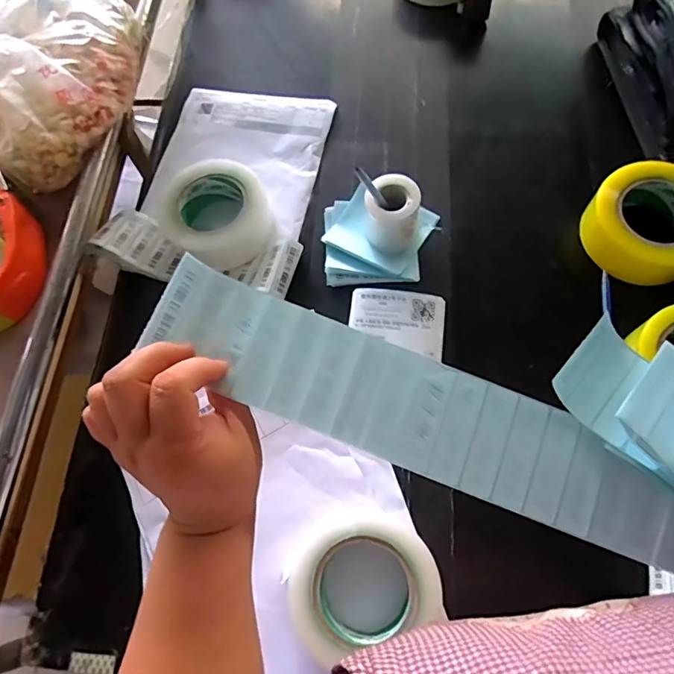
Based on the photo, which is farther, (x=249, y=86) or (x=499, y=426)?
(x=249, y=86)

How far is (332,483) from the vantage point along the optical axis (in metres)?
0.470

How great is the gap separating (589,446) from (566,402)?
0.032 m

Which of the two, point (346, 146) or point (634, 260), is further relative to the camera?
point (346, 146)

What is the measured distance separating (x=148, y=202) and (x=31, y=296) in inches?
7.07

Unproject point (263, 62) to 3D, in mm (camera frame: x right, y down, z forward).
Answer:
(-107, -399, 696)

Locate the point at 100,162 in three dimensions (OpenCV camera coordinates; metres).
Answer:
(-0.279, -0.205, 0.564)

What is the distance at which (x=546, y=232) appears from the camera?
559 mm

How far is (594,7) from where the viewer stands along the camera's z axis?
2.301ft

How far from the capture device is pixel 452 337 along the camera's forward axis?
519 millimetres

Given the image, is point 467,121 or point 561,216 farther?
point 467,121

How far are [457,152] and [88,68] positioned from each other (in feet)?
1.455

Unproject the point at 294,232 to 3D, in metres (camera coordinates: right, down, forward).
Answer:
(-0.051, -0.128, 0.585)

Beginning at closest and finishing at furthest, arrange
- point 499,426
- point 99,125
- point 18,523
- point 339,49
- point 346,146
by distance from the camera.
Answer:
1. point 499,426
2. point 18,523
3. point 99,125
4. point 346,146
5. point 339,49

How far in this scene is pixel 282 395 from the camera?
29.8 cm

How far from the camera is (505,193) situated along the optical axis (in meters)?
0.585

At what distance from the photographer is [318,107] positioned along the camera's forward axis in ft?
2.120

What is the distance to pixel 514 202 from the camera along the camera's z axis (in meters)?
0.580

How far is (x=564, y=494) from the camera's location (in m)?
0.308

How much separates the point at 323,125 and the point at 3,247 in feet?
1.326

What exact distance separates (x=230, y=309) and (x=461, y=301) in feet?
0.971

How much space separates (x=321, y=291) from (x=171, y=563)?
1.109 feet

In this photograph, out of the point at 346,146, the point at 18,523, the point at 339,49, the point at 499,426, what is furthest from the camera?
the point at 339,49
